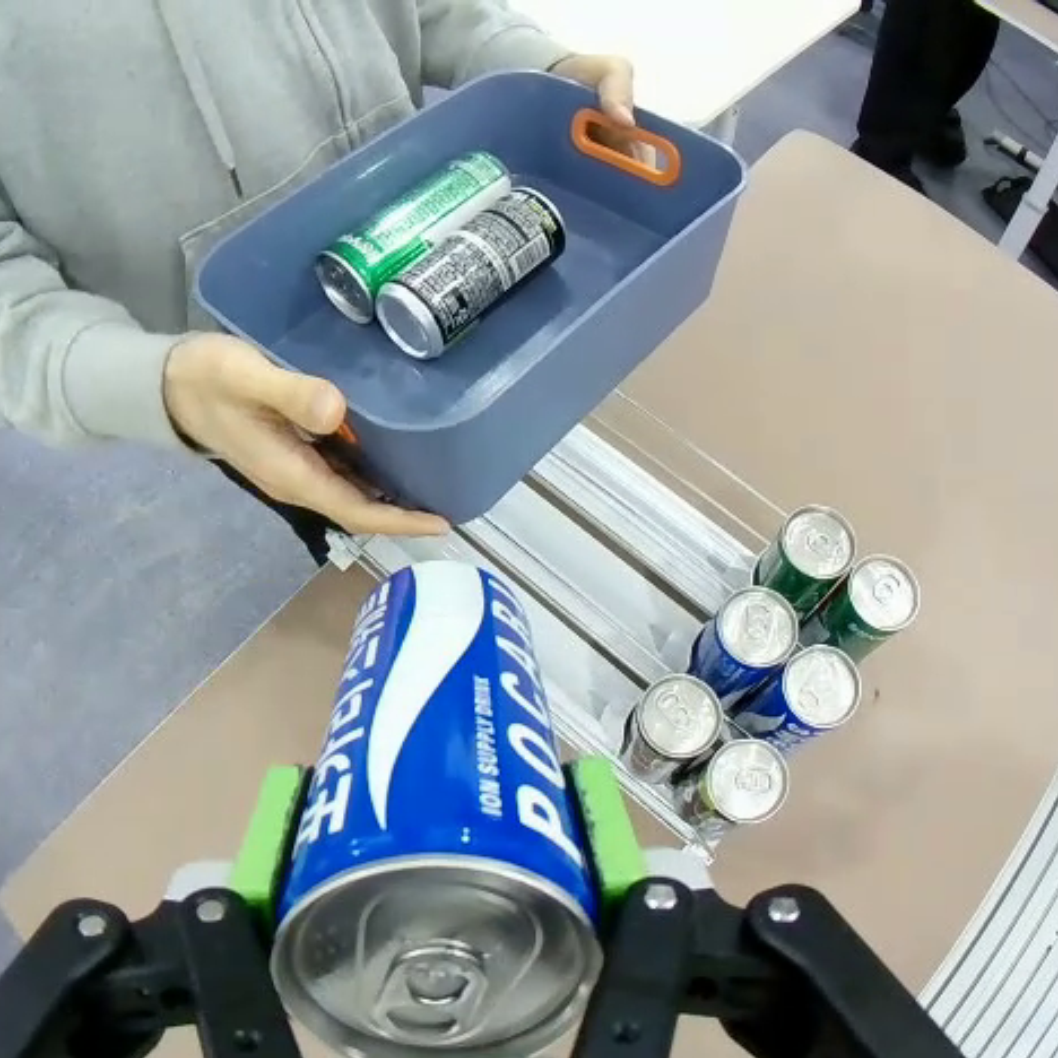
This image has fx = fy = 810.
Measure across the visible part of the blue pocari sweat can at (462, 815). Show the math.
True size: about 4.3 cm
Endpoints: (305, 799), (577, 828)
Size in pixels = sqrt((577 - 305)^2 + (828 - 799)^2) = 274 px
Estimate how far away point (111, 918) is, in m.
0.098
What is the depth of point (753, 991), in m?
0.095
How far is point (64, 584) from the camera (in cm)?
168.0
